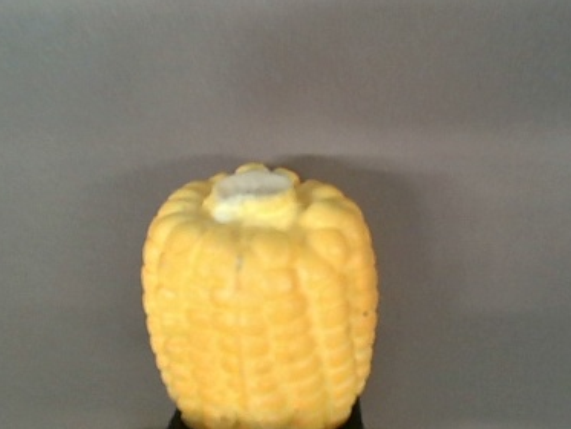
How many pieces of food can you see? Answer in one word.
One
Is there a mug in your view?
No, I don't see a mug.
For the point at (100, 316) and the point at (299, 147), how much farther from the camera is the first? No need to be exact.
3 cm
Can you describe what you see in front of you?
I see a piece of yellow corn on the cob, with rows of kernels and a pale stub at its top end. It is against a plain grey surface, and small dark parts that look like my gripper's tips show at the bottom edge.
